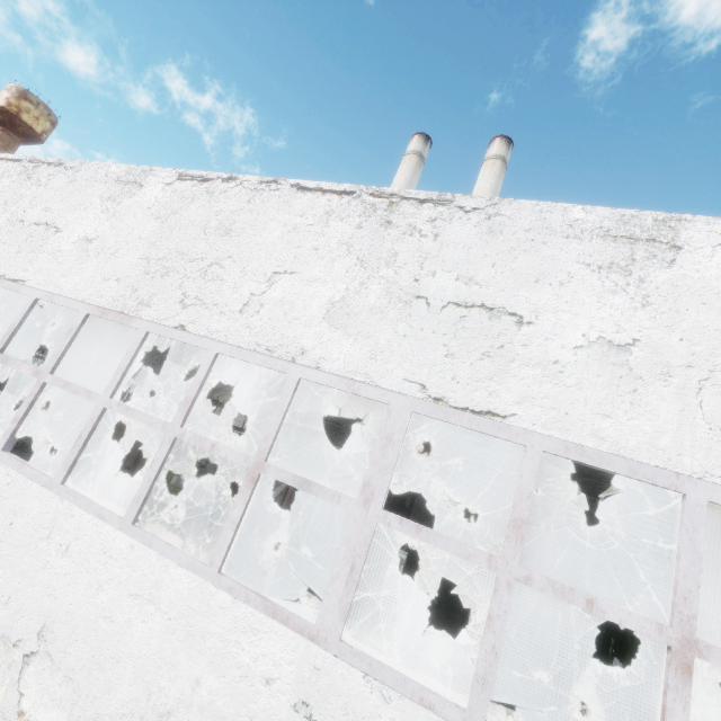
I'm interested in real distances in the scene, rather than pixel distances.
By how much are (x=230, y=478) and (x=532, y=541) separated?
15.3 metres

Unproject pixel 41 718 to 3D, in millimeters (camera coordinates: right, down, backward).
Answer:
(-3217, 3602, -3631)

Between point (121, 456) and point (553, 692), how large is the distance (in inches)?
557

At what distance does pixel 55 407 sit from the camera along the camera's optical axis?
16.6 m

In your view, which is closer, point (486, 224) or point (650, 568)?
point (486, 224)

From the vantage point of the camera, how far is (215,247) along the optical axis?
5.47m

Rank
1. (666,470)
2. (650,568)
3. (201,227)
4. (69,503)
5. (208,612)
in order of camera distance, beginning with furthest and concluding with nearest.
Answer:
1. (650,568)
2. (201,227)
3. (69,503)
4. (208,612)
5. (666,470)

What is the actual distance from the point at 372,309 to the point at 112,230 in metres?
5.04

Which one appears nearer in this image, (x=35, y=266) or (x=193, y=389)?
(x=193, y=389)

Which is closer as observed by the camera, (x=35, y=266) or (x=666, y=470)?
(x=666, y=470)

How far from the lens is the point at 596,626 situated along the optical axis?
11891mm

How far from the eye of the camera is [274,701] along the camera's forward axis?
322cm

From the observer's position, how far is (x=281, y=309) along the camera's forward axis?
15.6ft

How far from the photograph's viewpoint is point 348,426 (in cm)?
2289

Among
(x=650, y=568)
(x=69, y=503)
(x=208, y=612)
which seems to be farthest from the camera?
(x=650, y=568)

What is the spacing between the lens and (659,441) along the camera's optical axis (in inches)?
128

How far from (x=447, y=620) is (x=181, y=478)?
1149 centimetres

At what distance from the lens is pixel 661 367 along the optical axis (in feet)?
11.3

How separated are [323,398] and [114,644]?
15490mm

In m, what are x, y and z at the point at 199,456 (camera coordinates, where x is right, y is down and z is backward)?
(-6.19, 3.71, -13.89)

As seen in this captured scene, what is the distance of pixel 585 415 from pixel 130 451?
13.0 m

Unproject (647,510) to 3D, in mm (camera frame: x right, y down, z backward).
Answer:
(13185, 6916, -16578)

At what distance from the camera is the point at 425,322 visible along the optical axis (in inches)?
165
